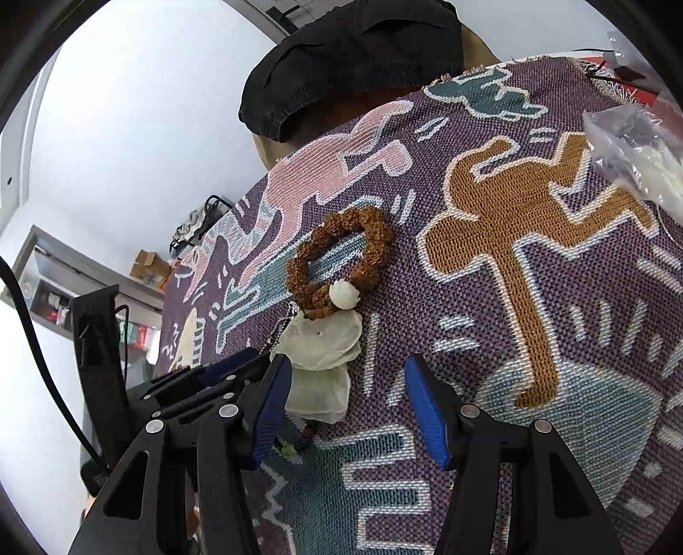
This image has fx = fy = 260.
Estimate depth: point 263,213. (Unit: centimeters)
32.4 cm.
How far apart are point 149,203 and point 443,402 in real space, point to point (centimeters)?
226.6 cm.
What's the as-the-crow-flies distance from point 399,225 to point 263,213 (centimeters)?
20.8 cm.
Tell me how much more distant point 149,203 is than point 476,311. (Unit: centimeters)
140.5 cm.
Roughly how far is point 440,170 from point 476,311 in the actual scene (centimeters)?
12.0 cm.
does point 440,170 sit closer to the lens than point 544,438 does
Nope.
